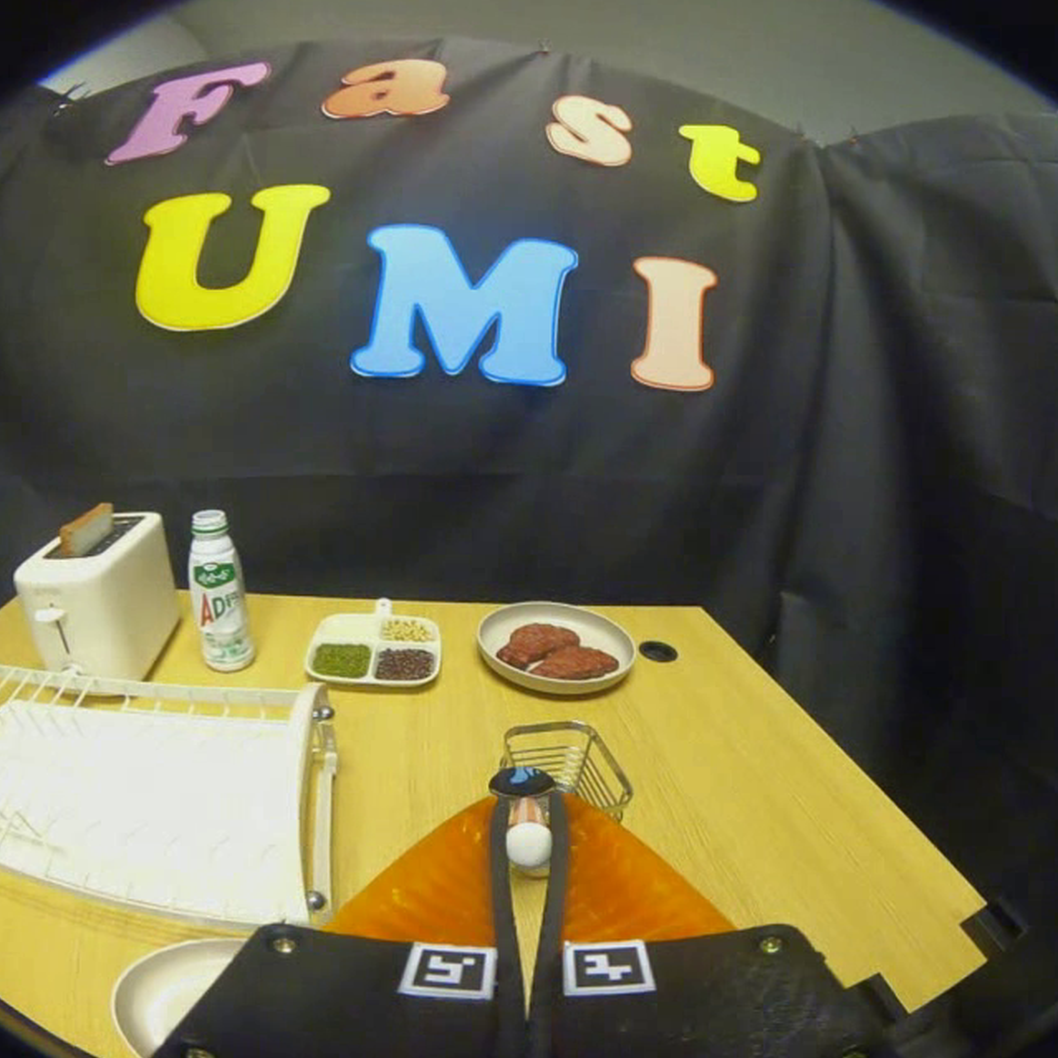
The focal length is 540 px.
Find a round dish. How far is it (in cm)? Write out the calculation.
Position in the image: (595, 628)
Edges: (477, 633), (631, 664)
Size in pixels = sqrt((631 - 477)**2 + (664 - 633)**2) = 157 px
Actual size ~ 19.4 cm
Distance from the camera = focal length * actual size / size in pixels = 540 * 19.4 / 157 = 66.7 cm
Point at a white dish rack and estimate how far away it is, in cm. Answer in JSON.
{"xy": [116, 785], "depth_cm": 32.8}
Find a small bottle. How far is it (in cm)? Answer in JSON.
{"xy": [212, 562], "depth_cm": 47.5}
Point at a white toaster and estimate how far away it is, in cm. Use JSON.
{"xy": [95, 581], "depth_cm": 38.5}
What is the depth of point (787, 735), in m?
0.53
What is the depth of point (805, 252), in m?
0.80
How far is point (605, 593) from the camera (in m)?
0.97
